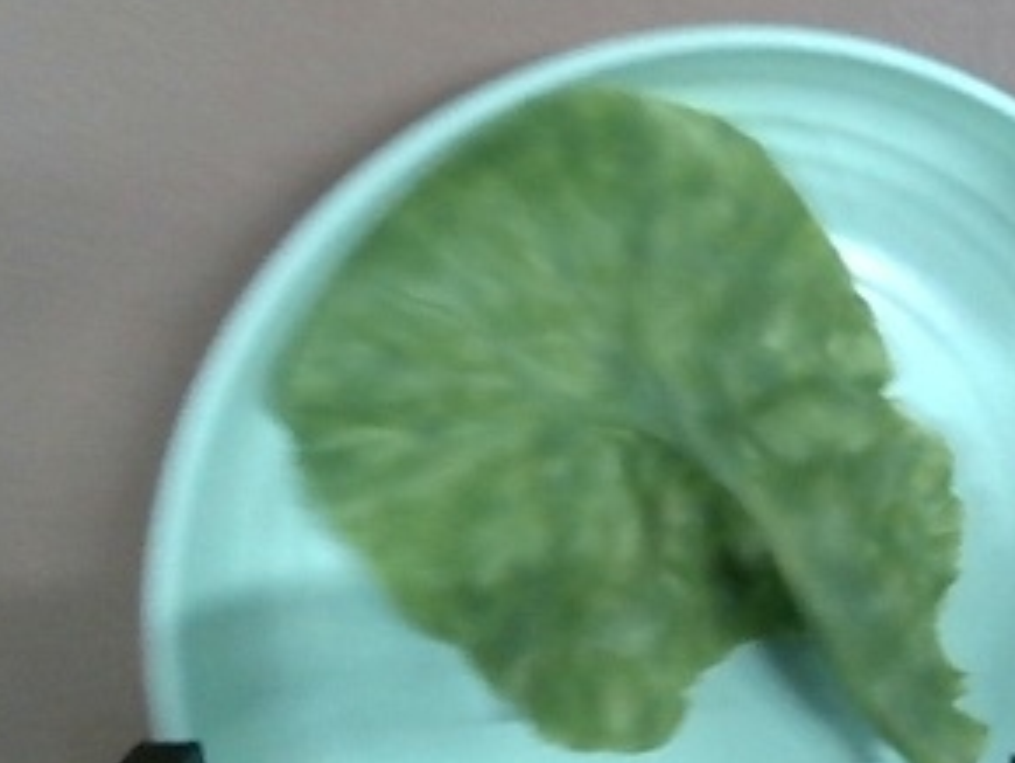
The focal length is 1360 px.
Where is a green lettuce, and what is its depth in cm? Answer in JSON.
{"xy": [586, 404], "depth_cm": 24.3}
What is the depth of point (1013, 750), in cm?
27.1
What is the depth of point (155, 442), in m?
0.24
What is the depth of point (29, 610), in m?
0.24
